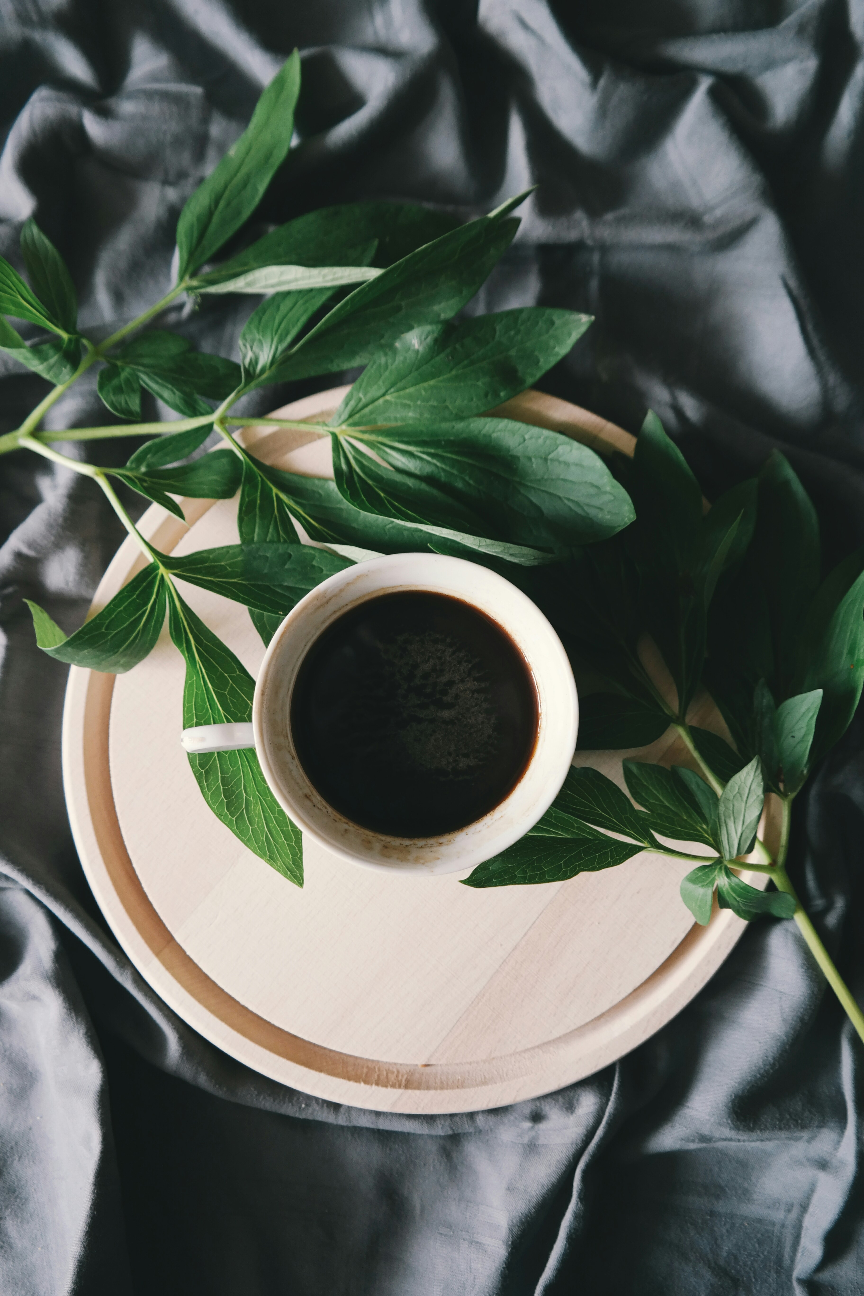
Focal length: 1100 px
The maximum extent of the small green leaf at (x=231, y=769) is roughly 91mm.
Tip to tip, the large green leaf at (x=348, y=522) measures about 92mm.
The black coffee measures 71mm across.
